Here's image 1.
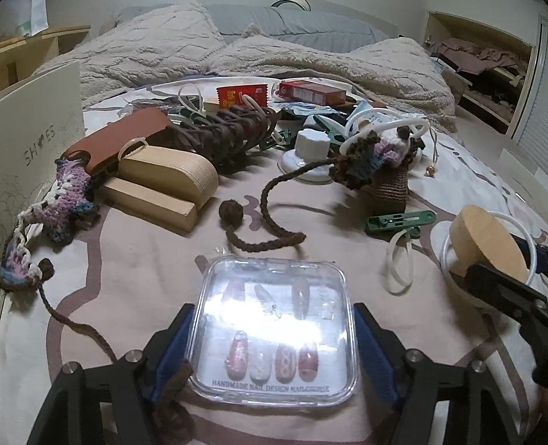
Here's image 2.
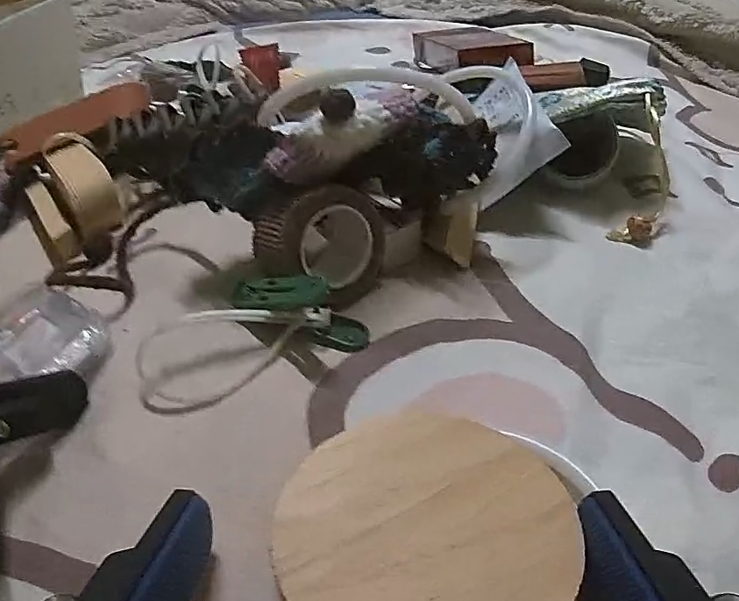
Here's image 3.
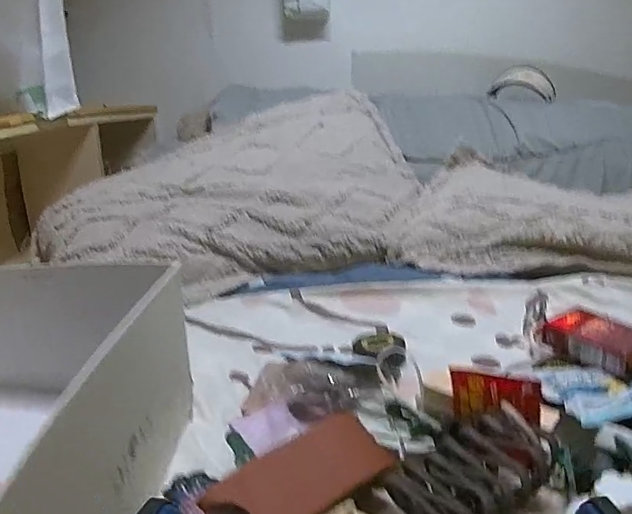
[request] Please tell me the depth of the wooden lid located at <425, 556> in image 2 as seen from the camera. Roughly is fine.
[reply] 96 mm.
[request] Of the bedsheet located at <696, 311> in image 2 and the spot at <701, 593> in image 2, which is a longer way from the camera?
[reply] The bedsheet located at <696, 311> in image 2.
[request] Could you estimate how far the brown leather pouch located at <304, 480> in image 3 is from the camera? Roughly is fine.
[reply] 211 mm.
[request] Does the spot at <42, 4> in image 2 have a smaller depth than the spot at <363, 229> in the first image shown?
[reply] No.
